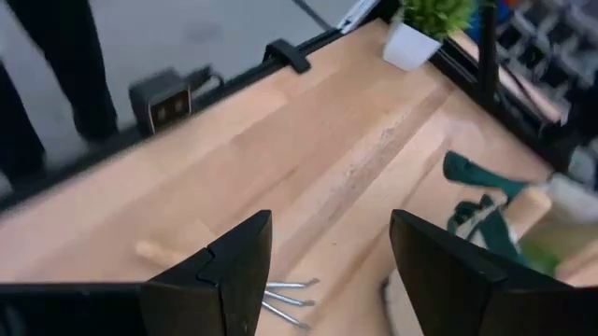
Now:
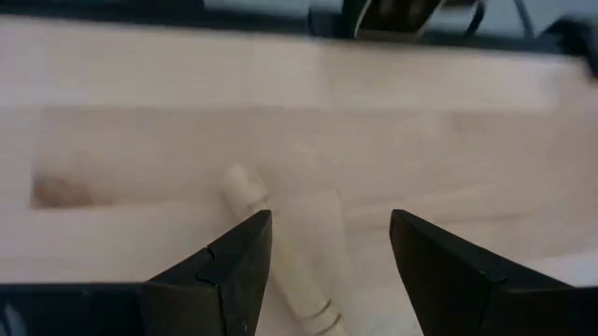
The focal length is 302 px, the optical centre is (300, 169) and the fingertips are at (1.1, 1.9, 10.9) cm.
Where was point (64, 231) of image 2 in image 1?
out of view
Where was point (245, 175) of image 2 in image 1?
[146, 243]
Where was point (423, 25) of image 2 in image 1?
[189, 105]
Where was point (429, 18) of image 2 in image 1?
[189, 100]
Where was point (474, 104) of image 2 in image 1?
[244, 127]
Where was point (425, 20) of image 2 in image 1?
[188, 103]
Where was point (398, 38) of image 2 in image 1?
[180, 122]
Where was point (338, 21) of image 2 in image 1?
[141, 128]
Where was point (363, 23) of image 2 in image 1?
[154, 124]
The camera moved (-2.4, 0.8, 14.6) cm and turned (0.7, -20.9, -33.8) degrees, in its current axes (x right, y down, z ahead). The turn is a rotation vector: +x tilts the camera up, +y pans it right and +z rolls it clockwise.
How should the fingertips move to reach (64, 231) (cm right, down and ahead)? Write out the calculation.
Match in image 1: out of view, so can't triangulate
Estimated depth ≈ 12.5 cm
Right of the camera = (x − centre x) × depth ÷ focal length = (64 − 300) × 12.5 ÷ 302 = -9.8 cm
Down from the camera = (y − centre y) × depth ÷ focal length = (231 − 169) × 12.5 ÷ 302 = 2.6 cm
From the fingertips = (right, down, depth) − fingertips = (-9.8, 2.6, 12.5) − (1.1, 1.9, 10.9) = (-10.9, 0.7, 1.6) cm
Between the fingers? no
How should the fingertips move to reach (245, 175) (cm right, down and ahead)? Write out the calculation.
Match in image 1: (146, 243)
Lens distortion: small
Without the rotation = (146, 243) rotated by (-0.7, 20.9, 33.8) degrees = (248, 180)
Disparity in y = 180 − 175 = 5 px, too small to triangulate
Estimated depth ≈ 15.2 cm
Right of the camera = (x − centre x) × depth ÷ focal length = (245 − 300) × 15.2 ÷ 302 = -2.8 cm
Down from the camera = (y − centre y) × depth ÷ focal length = (175 − 169) × 15.2 ÷ 302 = 0.3 cm
From the fingertips = (right, down, depth) − fingertips = (-2.8, 0.3, 15.2) − (1.1, 1.9, 10.9) = (-3.9, -1.6, 4.3) cm
Between the fingers? no
